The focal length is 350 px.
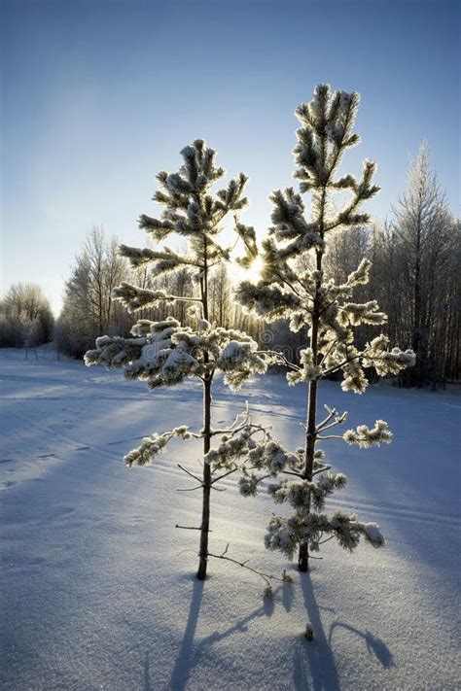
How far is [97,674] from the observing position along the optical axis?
8.35ft

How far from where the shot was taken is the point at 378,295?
1898 centimetres

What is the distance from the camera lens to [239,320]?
3594 centimetres

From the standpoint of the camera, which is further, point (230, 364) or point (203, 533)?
point (203, 533)

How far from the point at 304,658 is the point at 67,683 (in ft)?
5.81

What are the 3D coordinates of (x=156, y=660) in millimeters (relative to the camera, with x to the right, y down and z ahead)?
(-577, 2443, 2689)

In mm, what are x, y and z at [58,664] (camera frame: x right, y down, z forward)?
(-1284, 2385, 2594)

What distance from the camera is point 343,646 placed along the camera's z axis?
2.87m

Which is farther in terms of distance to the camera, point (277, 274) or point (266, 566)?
point (266, 566)

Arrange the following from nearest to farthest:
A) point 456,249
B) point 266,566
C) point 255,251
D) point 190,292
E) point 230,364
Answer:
point 230,364, point 255,251, point 266,566, point 456,249, point 190,292

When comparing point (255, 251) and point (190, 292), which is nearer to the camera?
point (255, 251)

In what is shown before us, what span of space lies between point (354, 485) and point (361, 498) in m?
0.44

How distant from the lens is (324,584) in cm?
360

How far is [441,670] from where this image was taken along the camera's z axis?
267cm

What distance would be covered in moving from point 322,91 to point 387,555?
500cm

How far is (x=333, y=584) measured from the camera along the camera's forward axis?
11.8 ft

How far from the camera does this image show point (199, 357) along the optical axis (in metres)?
3.22

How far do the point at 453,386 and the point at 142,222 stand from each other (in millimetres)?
18483

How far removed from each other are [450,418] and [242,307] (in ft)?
33.1

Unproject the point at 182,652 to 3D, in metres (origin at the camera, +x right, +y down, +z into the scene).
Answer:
(-0.38, 2.44, 2.75)

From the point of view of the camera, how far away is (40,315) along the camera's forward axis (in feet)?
161

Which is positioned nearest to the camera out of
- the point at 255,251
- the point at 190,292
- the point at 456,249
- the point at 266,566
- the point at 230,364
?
the point at 230,364

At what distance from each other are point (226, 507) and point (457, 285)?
18023 mm
